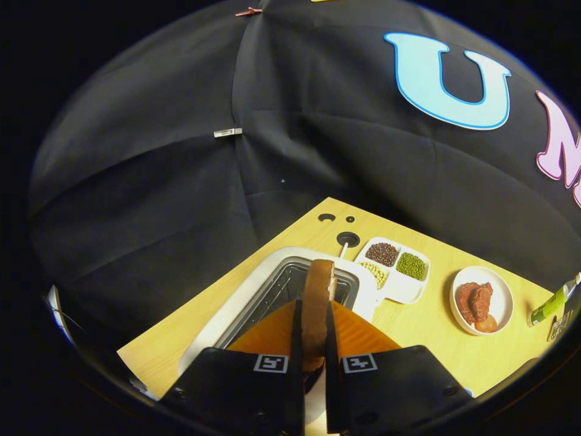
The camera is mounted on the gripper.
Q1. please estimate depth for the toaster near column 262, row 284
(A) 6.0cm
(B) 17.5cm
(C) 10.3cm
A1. B

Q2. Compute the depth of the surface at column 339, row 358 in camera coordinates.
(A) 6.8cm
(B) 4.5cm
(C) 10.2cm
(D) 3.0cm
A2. A

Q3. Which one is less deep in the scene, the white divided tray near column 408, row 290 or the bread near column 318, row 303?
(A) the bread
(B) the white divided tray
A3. A

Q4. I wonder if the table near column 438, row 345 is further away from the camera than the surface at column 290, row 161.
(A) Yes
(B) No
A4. B

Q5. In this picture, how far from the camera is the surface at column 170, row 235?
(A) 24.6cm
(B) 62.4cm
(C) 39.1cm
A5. B

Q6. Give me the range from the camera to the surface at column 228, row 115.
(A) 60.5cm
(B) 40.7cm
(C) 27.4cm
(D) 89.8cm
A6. A

